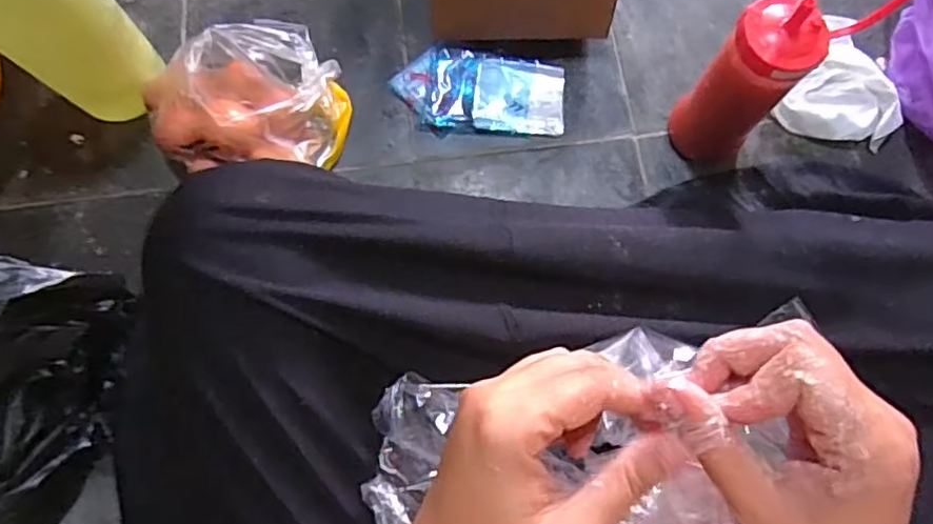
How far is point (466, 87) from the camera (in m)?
0.581
